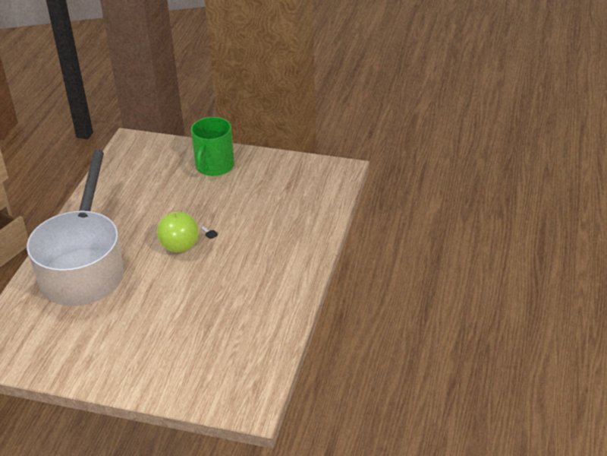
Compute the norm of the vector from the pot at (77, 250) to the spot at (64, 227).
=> Estimated: 0.06 m.
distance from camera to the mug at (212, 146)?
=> Approximately 2.04 m.
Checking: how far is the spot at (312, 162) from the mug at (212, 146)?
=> 0.23 m or so.
